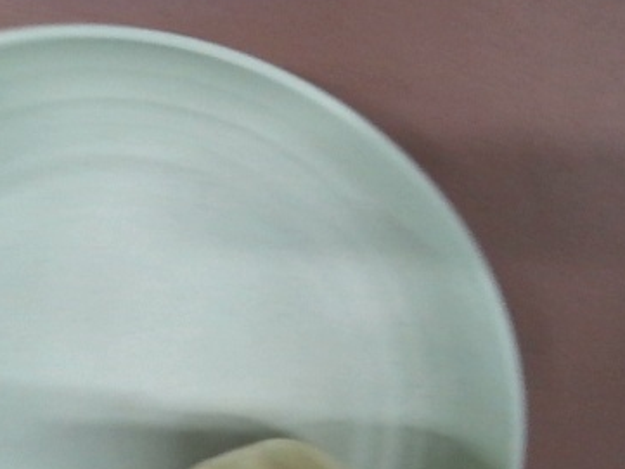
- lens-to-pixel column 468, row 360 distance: 19.0 cm.
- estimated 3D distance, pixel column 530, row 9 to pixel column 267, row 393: 12.8 cm.
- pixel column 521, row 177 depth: 19.7 cm.
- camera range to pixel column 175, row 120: 17.8 cm.
